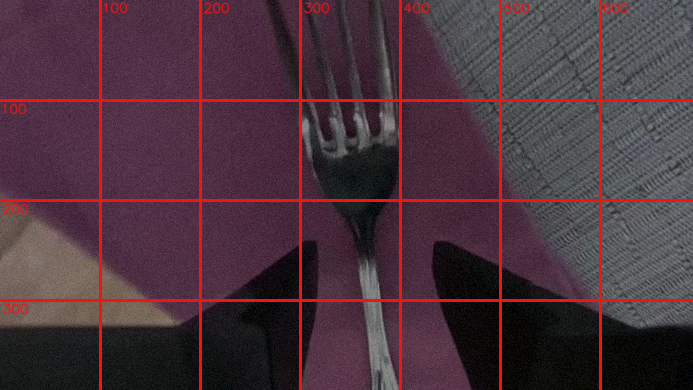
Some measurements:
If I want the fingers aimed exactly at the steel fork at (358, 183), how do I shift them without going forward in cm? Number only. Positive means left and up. [0.7, 2.2]
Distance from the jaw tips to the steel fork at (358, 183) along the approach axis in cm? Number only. 0.9
